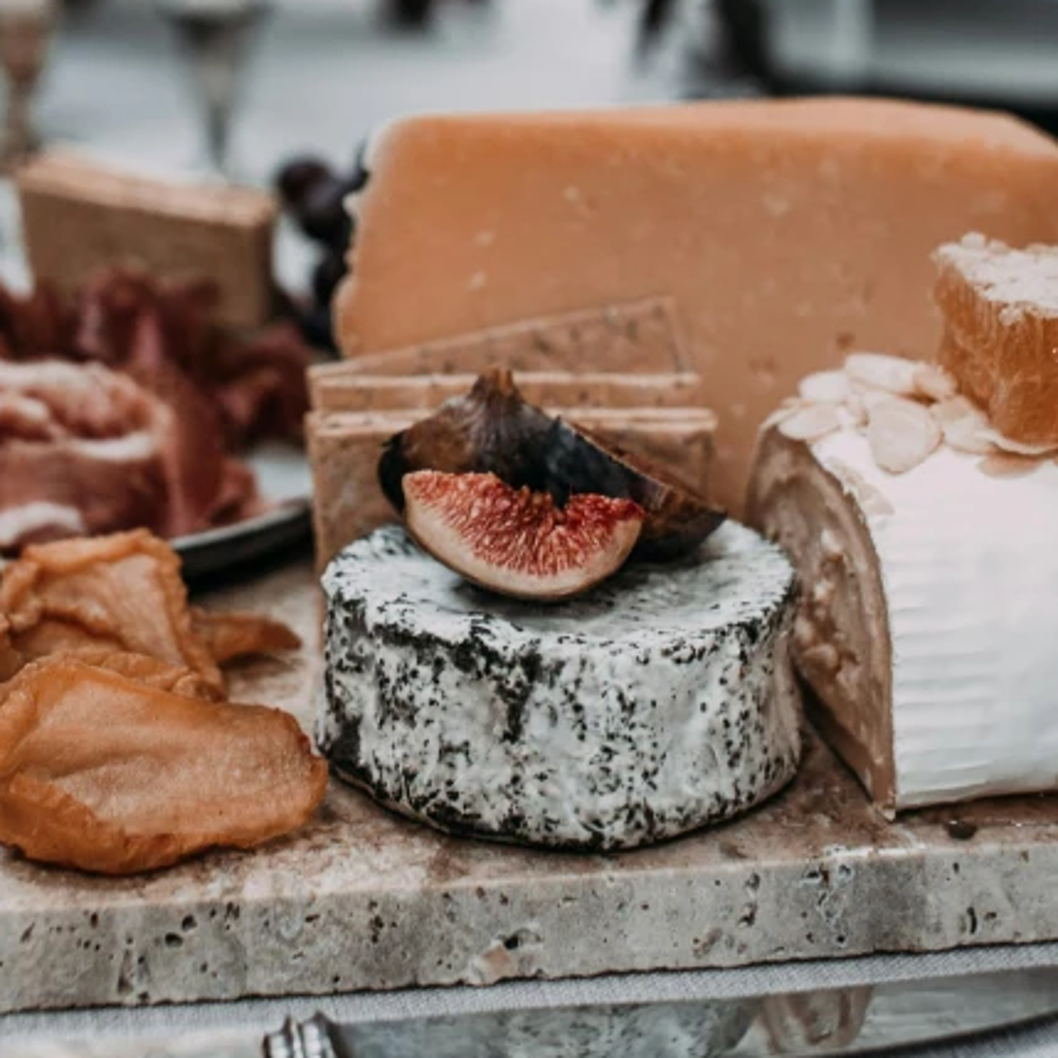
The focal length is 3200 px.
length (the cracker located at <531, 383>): 7.5 cm.
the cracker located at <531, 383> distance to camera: 62.0 cm.
